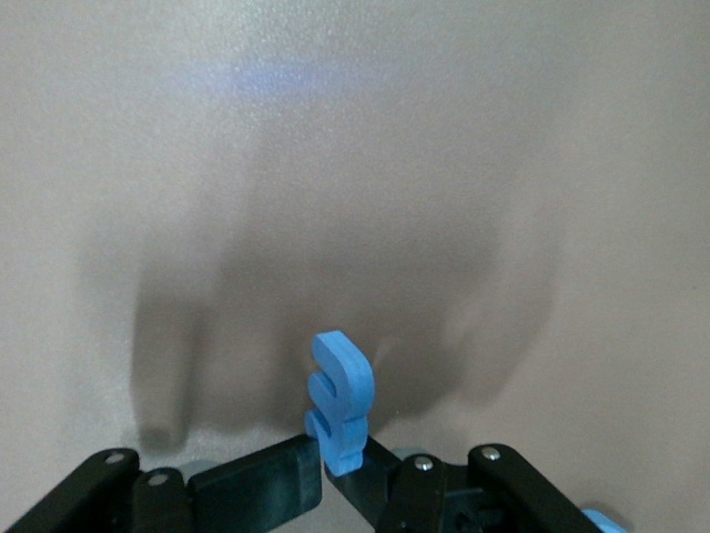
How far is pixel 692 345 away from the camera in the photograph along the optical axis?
16.2 cm

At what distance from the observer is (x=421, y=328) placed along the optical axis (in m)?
0.144

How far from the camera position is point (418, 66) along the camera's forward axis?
125 mm

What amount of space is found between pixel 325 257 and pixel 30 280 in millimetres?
86

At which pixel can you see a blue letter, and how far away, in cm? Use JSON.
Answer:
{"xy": [338, 402], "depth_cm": 11.9}

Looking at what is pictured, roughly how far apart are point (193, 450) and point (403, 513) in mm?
83

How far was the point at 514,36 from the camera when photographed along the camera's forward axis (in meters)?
0.127

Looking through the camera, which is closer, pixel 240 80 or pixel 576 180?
pixel 240 80

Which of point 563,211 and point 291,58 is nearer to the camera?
point 291,58

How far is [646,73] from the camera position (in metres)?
0.135

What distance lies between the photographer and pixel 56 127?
116 millimetres

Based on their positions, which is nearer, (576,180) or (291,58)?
(291,58)

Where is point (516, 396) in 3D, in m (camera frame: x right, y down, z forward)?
(0.058, 0.047, 0.156)

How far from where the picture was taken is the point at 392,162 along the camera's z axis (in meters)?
0.131

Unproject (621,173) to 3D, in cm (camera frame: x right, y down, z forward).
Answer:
(8.8, -3.2, 14.2)

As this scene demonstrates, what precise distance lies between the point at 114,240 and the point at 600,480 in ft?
0.650

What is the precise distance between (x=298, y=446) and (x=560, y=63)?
0.459 ft

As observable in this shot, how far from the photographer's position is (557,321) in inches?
5.95
